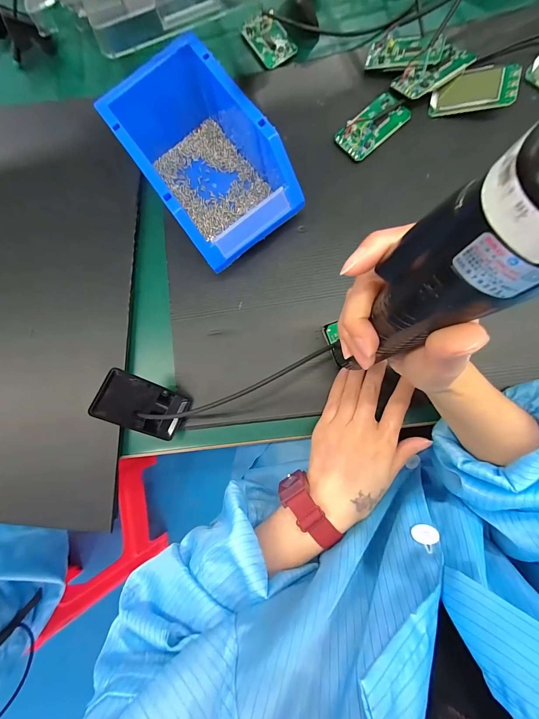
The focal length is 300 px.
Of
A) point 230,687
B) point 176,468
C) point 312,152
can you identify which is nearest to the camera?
point 230,687

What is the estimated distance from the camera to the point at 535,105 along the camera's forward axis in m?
0.31

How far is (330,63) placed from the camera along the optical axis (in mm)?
345

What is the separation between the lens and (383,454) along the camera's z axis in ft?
0.83

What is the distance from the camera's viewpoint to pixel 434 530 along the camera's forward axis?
243 millimetres

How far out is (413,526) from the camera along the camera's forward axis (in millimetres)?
252

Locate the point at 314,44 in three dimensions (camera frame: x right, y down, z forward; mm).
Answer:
(53, -371, 354)

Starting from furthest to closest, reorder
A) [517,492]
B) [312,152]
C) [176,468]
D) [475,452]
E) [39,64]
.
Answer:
1. [176,468]
2. [39,64]
3. [312,152]
4. [475,452]
5. [517,492]

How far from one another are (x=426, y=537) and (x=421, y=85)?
1.408ft

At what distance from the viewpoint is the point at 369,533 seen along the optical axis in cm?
25.1

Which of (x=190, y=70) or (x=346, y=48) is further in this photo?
(x=346, y=48)

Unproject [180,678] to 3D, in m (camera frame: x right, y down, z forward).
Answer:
(-0.056, 0.199, 0.187)

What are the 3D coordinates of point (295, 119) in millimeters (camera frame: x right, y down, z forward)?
(30, -269, 336)

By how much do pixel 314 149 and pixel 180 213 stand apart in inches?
7.04

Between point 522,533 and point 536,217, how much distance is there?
0.26 meters

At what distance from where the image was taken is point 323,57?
347 millimetres

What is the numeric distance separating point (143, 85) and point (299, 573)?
466mm

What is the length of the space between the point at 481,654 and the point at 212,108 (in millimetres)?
499

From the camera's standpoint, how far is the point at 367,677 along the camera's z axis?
0.15 metres

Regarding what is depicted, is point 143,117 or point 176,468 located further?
point 176,468

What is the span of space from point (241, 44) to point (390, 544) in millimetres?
564

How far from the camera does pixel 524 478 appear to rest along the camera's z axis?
205 mm

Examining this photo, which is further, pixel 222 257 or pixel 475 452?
pixel 222 257
